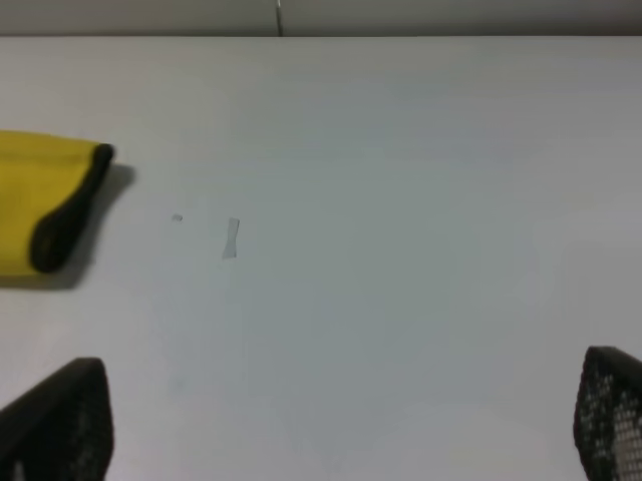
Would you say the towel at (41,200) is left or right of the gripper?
left

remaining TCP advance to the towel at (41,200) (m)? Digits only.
0.362

